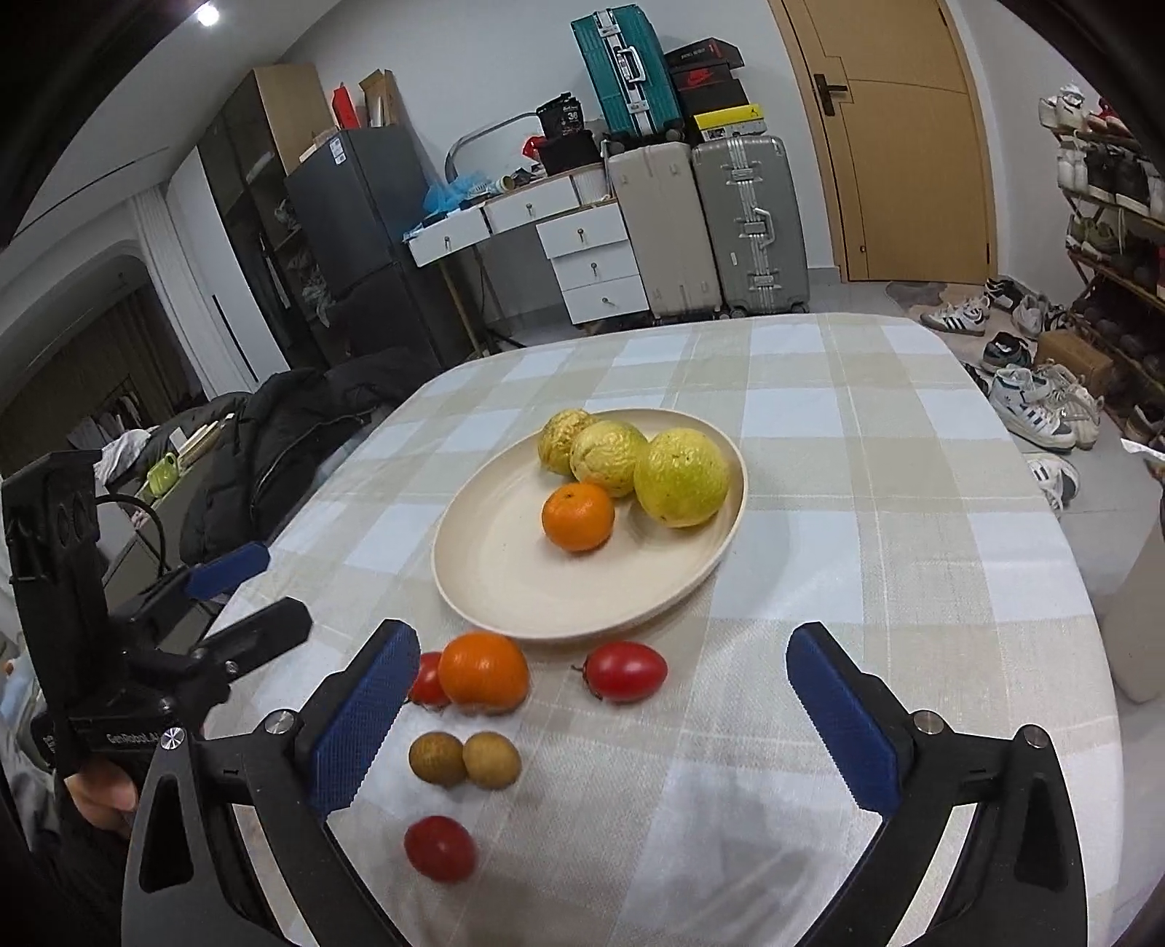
- width across the orange (millimetres): 49
- nearer the camera, the black jacket or the cream plate: cream plate
